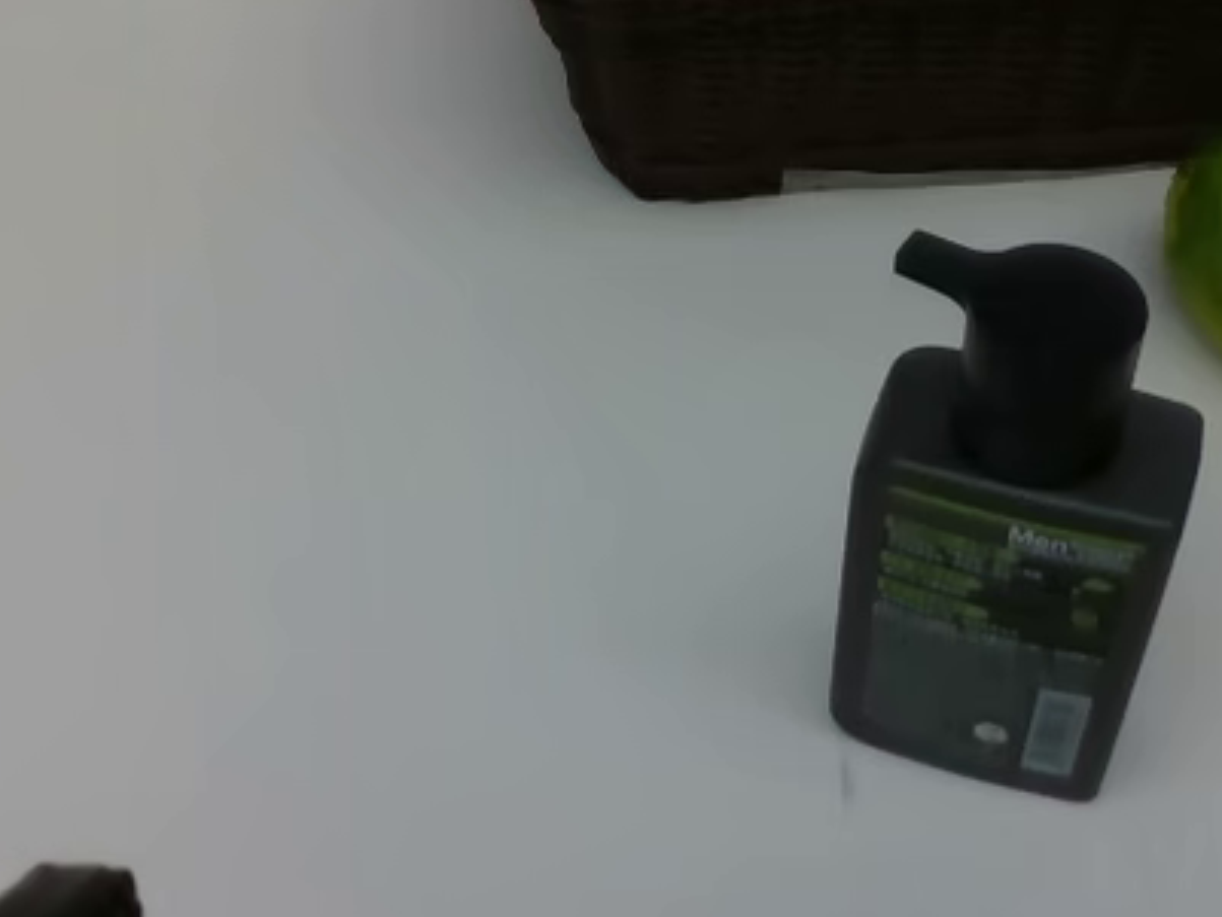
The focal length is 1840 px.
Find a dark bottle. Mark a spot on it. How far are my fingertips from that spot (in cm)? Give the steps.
Where the fingertips would meet: pixel (750, 912), depth ~ 12.4 cm
Dark bottle: pixel (1025, 482), depth ~ 34.6 cm
Ahead = object depth - fingertip depth = 34.6 - 12.4 = 22.2 cm
Right of the fingertips ~ 5.8 cm
Down from the fingertips ~ -2.6 cm
Straight-line distance = sqrt(ahead**2 + right**2 + down**2) = sqrt(22.2**2 + 5.8**2 + (-2.6)**2) = 23.1 cm
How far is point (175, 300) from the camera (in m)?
0.511
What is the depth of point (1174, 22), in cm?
49.8
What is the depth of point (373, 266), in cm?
52.0
